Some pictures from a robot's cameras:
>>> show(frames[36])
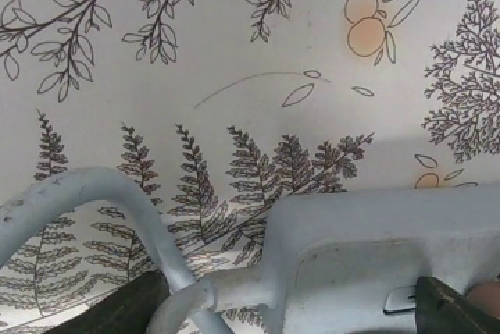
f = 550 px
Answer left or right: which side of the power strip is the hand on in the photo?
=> Left
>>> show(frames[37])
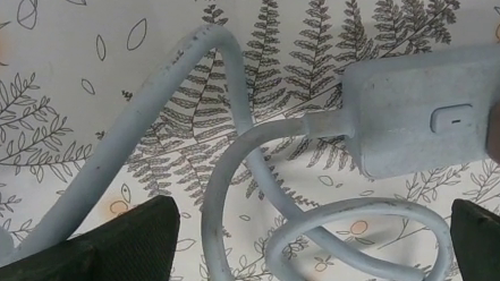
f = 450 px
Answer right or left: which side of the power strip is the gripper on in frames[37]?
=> Left
